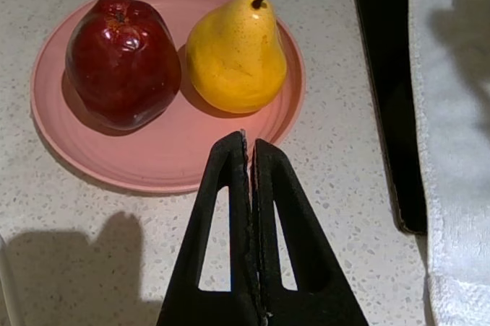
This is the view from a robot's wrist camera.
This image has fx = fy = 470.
Q1. Can you estimate how wide the pear actually is? Report lengths in centimetres. Roughly is fine. Don't use digits.
A1. Six centimetres

Q2. Edge to edge, how wide is the apple? Report lengths in centimetres. Roughly is fine. Don't use digits.
A2. Seven centimetres

Q3. Find which of the pink plate and the apple lies farther from the camera.
A3. The pink plate

